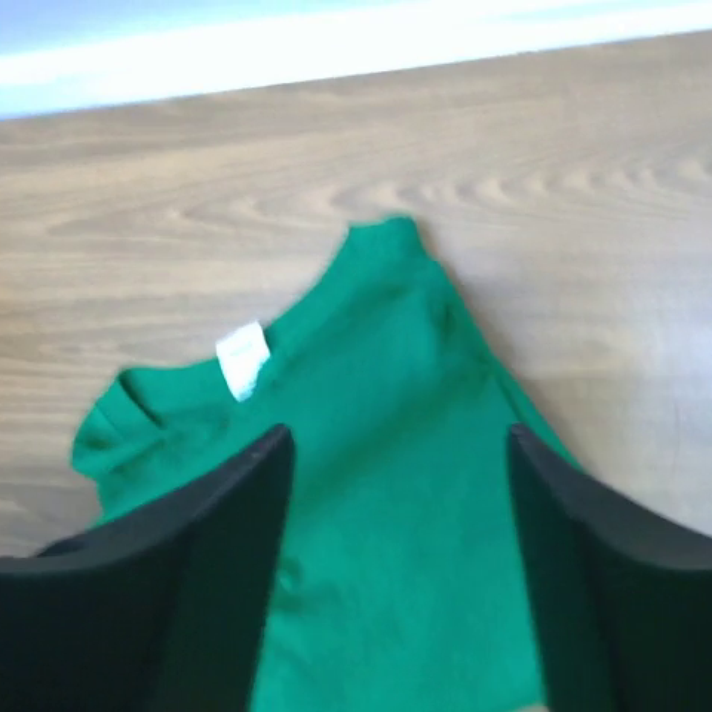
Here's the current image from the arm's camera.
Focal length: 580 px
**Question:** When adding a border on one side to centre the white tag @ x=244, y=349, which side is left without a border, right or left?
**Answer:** Right.

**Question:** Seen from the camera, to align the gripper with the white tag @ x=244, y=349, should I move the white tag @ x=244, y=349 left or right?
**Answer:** Right.

